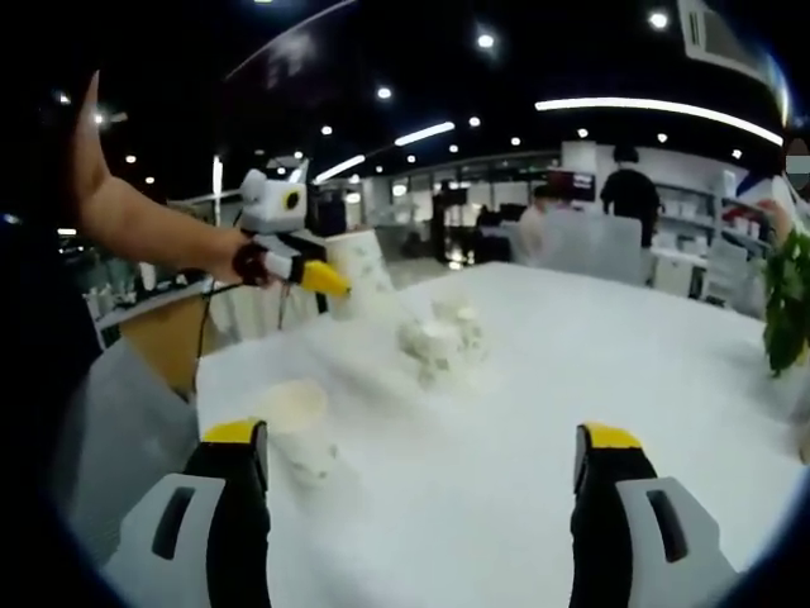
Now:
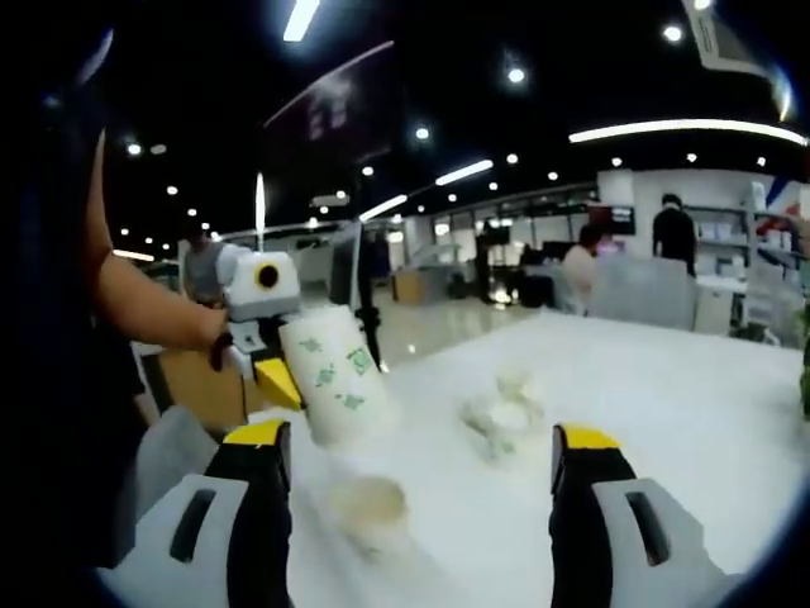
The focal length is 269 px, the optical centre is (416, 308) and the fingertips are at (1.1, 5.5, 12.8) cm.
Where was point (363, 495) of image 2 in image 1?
[291, 401]
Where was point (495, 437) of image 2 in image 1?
[429, 355]
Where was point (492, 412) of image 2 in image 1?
[424, 328]
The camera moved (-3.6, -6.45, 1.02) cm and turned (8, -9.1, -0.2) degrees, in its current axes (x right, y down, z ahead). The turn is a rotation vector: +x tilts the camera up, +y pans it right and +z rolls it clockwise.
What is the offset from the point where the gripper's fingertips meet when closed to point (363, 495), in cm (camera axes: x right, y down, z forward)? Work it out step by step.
In image 1: (291, 401)
Lens distortion: too large to triangulate
Depth by eye ≈ 20.6 cm
Right of the camera ≈ -5.0 cm
Down from the camera ≈ 17.8 cm
From the fingertips = (right, down, depth) − fingertips = (-5.0, 17.8, 20.6) − (1.1, 5.5, 12.8) = (-6.1, 12.3, 7.8) cm
Between the fingers? no
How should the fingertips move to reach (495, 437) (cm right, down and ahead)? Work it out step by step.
In image 1: (429, 355)
Lens distortion: too large to triangulate
Depth by eye ≈ 31.4 cm
Right of the camera ≈ 10.3 cm
Down from the camera ≈ 17.1 cm
From the fingertips = (right, down, depth) − fingertips = (10.3, 17.1, 31.4) − (1.1, 5.5, 12.8) = (9.2, 11.6, 18.6) cm
Between the fingers? no
